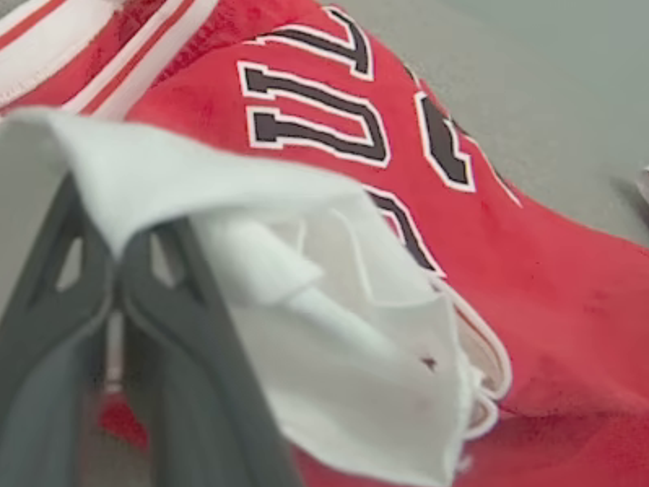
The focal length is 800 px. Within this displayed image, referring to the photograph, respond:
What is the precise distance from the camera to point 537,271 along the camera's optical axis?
0.315m

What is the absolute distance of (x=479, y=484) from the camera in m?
0.276

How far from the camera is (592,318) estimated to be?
12.53 inches

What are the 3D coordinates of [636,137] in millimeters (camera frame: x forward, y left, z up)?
(686, -230, 84)

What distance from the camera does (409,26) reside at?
0.500 m

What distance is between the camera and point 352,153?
0.267 meters

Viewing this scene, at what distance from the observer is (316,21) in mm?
270

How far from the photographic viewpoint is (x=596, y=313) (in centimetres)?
32.2

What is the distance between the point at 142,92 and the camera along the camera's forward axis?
9.33 inches

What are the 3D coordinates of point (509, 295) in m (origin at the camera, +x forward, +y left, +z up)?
(0.300, -0.060, -0.016)

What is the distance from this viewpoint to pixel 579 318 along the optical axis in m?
0.315

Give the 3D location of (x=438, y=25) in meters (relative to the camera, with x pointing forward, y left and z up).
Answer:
(0.540, -0.072, 0.141)
